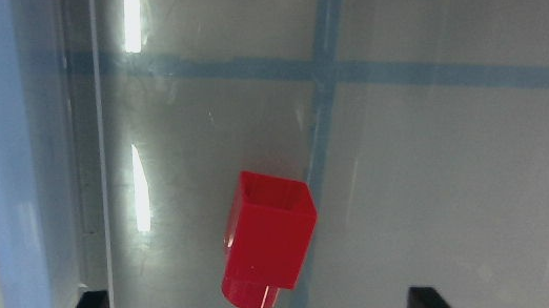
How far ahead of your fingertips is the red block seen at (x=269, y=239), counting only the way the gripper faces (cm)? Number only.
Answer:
3.7
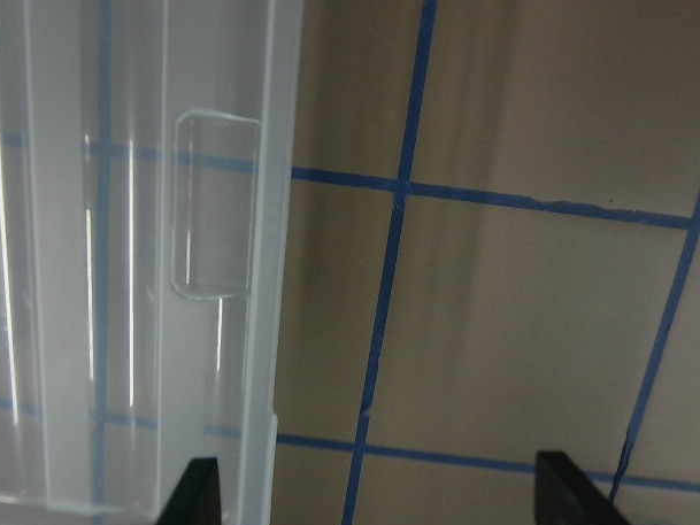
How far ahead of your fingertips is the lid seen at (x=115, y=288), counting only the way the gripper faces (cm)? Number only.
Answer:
29.6
